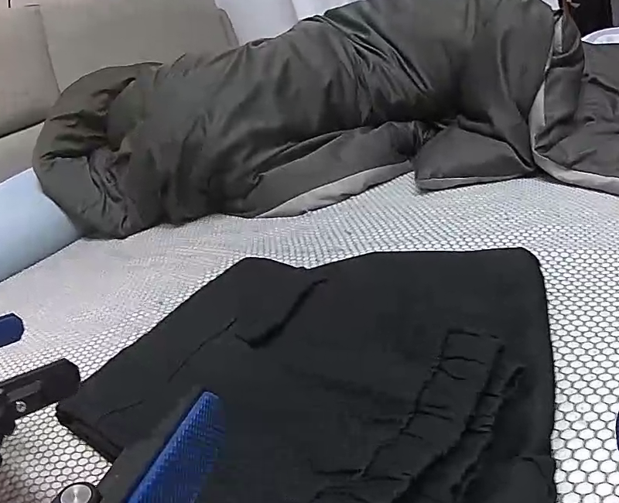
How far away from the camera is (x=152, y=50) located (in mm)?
1792

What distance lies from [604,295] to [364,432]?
0.764ft

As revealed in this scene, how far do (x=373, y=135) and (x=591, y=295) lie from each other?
555mm

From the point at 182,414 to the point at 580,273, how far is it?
0.371m

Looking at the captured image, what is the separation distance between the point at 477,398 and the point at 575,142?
1.885ft

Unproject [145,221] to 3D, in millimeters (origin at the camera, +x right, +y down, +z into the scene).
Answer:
(-315, -55, 861)

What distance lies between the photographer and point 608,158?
0.574 metres

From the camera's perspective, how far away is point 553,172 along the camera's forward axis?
2.038 ft

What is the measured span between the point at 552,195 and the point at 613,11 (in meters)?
3.188

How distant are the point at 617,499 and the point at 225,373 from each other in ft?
0.797

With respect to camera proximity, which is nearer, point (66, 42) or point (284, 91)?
point (284, 91)

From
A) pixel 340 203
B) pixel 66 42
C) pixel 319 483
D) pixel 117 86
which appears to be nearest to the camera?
pixel 319 483

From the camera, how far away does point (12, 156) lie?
1.173 meters

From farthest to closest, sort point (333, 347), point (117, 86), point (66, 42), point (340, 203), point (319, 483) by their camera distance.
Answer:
point (66, 42)
point (117, 86)
point (340, 203)
point (333, 347)
point (319, 483)

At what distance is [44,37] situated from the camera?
134.5 centimetres

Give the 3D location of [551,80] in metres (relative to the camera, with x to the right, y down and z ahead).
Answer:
(0.397, -0.297, 0.686)

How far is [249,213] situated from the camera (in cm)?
79.6

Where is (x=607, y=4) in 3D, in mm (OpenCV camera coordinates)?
(2055, -1847, 2583)

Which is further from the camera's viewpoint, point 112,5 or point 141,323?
point 112,5

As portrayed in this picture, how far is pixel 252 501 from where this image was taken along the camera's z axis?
20.5 cm

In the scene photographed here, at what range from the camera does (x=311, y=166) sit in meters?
0.779

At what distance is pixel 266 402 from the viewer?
26.8cm
